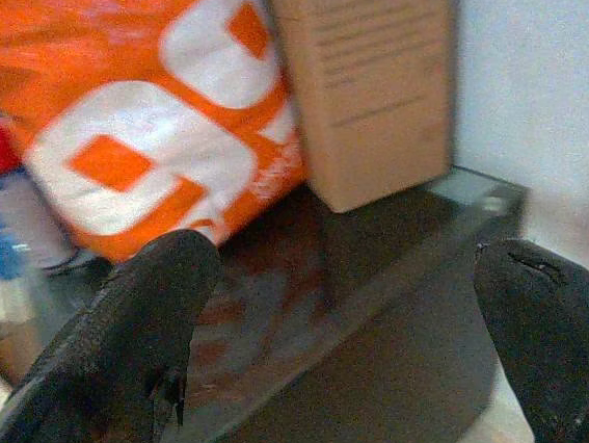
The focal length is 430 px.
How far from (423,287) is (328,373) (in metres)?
0.14

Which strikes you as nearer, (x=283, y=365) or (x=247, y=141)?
(x=283, y=365)

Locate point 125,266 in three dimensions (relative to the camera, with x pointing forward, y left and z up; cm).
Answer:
(7.9, 3.2, -0.9)

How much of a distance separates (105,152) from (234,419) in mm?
282

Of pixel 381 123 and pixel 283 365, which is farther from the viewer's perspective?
pixel 381 123

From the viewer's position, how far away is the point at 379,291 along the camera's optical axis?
439 mm

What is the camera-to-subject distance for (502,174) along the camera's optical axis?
573 mm

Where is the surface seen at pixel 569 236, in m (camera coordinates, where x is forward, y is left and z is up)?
(0.539, -0.363, -0.020)

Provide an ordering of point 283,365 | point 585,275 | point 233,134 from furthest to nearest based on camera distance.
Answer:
point 233,134 > point 283,365 > point 585,275

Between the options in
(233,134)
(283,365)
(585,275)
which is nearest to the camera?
(585,275)

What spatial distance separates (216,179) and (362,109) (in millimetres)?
188

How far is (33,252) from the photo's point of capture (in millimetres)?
557

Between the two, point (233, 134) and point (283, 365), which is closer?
point (283, 365)

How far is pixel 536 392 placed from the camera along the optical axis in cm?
7.4

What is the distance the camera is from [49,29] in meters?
0.37

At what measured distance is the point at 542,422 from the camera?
7.2cm

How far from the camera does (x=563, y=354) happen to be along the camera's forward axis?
0.07 metres

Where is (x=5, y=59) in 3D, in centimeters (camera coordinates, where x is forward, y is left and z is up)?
(38.1, 25.7, 14.4)

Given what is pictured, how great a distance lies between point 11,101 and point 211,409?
339mm

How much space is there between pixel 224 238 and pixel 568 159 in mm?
431

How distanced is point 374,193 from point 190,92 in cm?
26.4

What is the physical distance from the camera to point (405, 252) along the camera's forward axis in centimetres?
48.0

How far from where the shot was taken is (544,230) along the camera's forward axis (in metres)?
0.56
